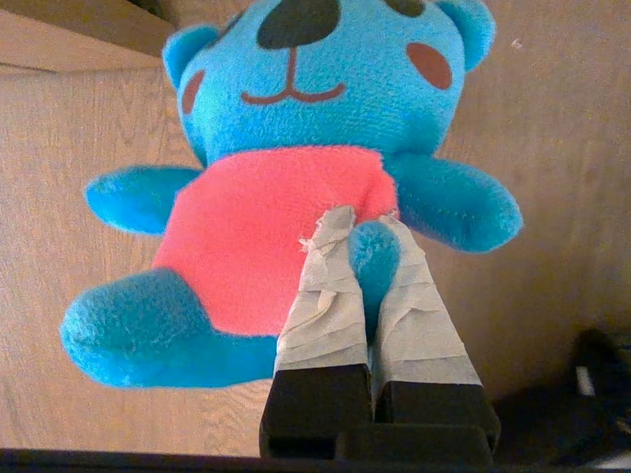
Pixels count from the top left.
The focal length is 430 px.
the depth at the spot at pixel (628, 435)? I need it in metres. No need to be exact.
Roughly 0.40 m.
How much distance separates the camera from the spot at pixel (610, 98)? I need it in metres. No need to be exact.
Roughly 0.51 m.
Find the distance between the spot at pixel (59, 364) and the camera. I need it in metres. No need to be exact.
Roughly 0.66 m.
Camera distance of the spot at pixel (532, 234)? I need it in metres. No need to be exact.
Roughly 0.56 m.
What's the camera's distance to the spot at pixel (68, 261)? I need it in metres. No need to be exact.
Roughly 0.61 m.
depth of the spot at pixel (518, 303)
I need it in metres. No need to be exact.
Roughly 0.59 m.
Let me know the depth of the spot at pixel (605, 219). I need it in metres. No need to be exact.
Roughly 0.55 m.
Could you tell me how far apart the spot at pixel (610, 98) and the spot at pixel (518, 303) really are? I need it in metres. No need to be exact.
Roughly 0.28 m.
